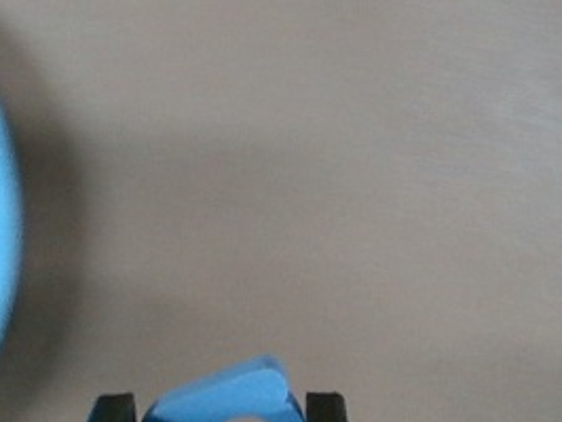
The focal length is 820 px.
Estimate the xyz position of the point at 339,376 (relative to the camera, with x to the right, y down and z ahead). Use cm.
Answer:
(1.9, 5.4, 27.6)

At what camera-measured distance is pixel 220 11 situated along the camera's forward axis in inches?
10.59

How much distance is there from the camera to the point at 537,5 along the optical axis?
262mm

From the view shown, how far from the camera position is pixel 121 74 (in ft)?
0.896

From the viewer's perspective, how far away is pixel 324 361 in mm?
275

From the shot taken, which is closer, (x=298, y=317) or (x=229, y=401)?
(x=229, y=401)

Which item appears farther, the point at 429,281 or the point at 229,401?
the point at 429,281

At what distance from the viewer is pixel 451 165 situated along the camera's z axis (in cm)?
26.8

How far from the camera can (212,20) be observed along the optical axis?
0.269m

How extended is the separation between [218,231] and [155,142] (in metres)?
0.037

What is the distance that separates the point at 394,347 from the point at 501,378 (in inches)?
1.42

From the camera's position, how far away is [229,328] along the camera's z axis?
0.277 meters

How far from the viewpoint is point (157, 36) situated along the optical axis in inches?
10.68

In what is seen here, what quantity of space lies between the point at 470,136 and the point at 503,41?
33 mm

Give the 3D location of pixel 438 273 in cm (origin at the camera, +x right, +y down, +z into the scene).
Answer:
(5.1, 2.0, 27.1)

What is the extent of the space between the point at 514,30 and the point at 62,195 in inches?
6.32

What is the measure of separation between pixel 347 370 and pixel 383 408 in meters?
0.017

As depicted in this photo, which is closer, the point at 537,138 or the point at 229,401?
the point at 229,401

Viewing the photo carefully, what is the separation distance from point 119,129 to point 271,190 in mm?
55

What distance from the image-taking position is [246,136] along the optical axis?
0.272m

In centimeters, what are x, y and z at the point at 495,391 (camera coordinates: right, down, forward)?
(7.0, 5.8, 27.2)
